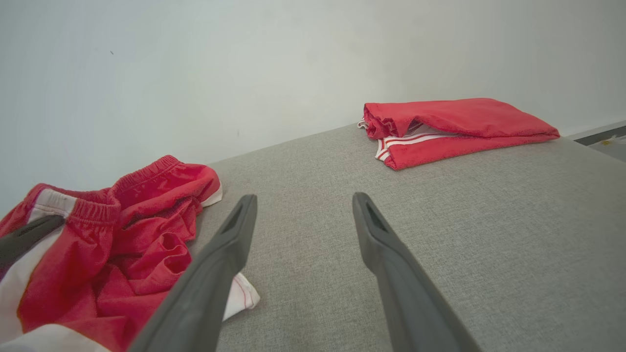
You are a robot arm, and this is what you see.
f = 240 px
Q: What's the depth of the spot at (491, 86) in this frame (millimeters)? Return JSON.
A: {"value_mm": 626}
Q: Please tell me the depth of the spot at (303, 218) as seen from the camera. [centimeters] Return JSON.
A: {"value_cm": 24.8}
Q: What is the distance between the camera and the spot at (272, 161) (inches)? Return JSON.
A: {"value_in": 15.1}
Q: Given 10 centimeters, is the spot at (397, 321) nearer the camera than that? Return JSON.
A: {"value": true}
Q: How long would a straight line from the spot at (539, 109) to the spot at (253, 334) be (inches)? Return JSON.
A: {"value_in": 36.7}
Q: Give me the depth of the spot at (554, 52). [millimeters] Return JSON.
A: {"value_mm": 596}
